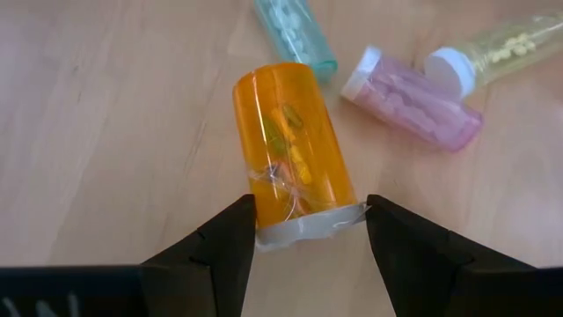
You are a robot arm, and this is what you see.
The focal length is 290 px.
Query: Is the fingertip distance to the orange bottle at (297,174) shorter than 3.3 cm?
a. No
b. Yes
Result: b
